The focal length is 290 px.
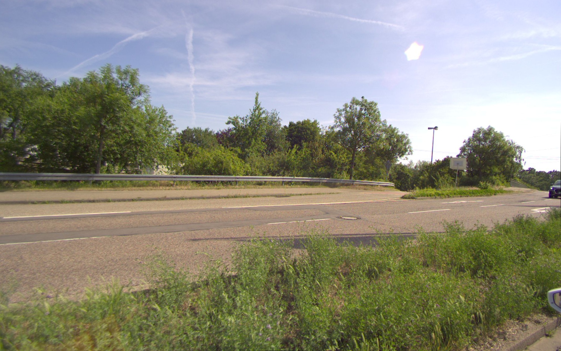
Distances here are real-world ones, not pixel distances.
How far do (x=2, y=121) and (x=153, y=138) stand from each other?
1477 cm

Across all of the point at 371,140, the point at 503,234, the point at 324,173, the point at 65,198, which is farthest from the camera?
the point at 324,173

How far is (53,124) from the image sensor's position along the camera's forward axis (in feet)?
55.7

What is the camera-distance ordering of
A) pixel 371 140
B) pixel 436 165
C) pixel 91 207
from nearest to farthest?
pixel 91 207
pixel 371 140
pixel 436 165

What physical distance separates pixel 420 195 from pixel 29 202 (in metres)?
19.0

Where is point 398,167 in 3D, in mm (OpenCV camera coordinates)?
(31192, -2713, 77550)

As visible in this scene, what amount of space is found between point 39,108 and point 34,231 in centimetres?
1570

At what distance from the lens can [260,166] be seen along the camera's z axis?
75.9ft

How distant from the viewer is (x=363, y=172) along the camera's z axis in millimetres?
33325

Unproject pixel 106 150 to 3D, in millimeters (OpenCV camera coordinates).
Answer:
(-11005, -1630, 17943)

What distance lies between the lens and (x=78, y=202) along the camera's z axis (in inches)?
419

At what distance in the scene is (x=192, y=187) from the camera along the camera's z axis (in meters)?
16.3

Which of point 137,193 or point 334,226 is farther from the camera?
point 137,193

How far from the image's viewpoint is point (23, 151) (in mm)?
17631

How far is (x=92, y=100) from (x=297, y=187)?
1262 cm

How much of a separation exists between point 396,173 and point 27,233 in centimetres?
8166

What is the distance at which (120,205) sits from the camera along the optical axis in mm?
9929

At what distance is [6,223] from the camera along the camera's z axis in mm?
6559

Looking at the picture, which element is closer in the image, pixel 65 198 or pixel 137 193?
pixel 65 198

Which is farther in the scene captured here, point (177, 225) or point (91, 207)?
point (91, 207)

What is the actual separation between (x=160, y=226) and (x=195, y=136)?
3340 centimetres

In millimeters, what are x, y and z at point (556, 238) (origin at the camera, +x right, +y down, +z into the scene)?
(5479, 1165, 5762)

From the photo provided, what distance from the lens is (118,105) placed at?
13822 millimetres
